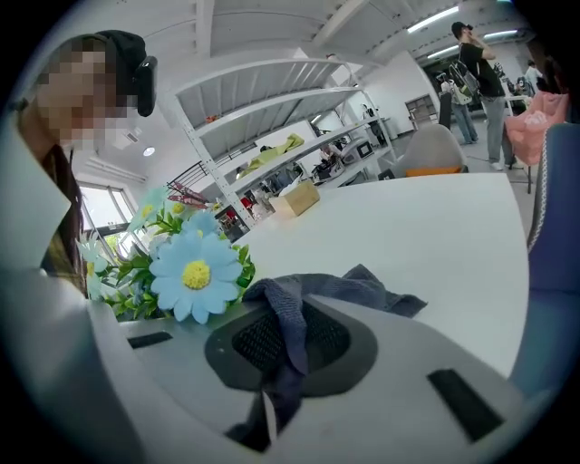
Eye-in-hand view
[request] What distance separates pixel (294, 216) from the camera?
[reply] Roughly 0.46 meters
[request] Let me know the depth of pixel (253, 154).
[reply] Roughly 6.69 meters
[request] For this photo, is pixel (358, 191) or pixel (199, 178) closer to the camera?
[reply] Pixel (358, 191)
